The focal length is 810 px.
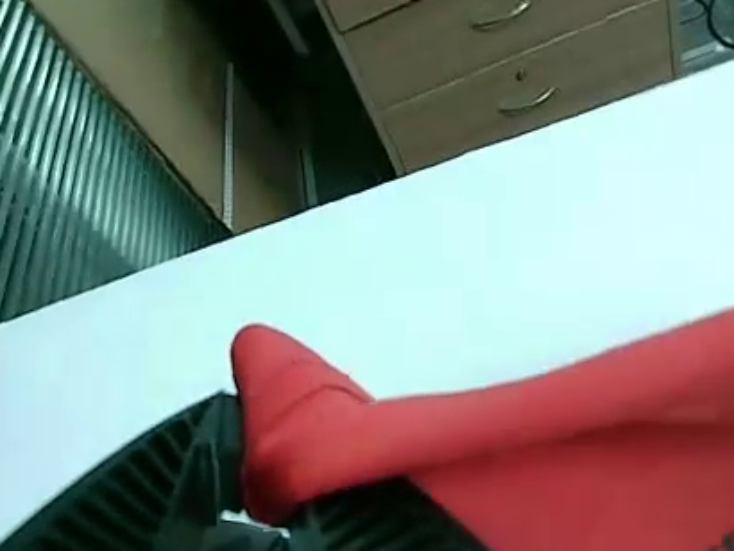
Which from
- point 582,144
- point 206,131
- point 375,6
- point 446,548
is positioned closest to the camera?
point 446,548

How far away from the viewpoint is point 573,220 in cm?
52.5

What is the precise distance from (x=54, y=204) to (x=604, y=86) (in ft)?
3.123

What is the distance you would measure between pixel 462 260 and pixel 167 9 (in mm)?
1265

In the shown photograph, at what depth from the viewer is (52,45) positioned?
46.74 inches

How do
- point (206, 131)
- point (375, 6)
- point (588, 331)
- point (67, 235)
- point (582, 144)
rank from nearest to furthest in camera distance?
point (588, 331)
point (582, 144)
point (67, 235)
point (375, 6)
point (206, 131)

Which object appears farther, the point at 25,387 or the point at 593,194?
the point at 25,387

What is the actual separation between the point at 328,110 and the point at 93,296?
1387mm

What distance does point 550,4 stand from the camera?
52.70 inches

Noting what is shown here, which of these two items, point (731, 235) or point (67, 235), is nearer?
point (731, 235)

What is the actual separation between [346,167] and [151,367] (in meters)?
1.282

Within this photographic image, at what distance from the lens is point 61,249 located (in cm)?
106.1

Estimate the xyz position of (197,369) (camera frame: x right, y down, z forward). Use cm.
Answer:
(-11.8, 6.6, 55.7)

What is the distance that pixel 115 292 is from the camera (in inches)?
25.32

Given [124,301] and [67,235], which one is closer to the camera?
[124,301]

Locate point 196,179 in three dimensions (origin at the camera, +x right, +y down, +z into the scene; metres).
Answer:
(-0.315, -0.177, 1.474)

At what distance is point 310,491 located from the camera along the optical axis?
106 millimetres

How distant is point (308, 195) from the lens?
1797 millimetres

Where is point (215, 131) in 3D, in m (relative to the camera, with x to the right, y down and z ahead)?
(-0.309, -0.295, 1.639)

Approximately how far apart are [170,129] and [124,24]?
0.644ft

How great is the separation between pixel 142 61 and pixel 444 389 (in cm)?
112.9

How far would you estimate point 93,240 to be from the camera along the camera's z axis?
3.736ft

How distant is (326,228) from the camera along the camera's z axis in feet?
1.976
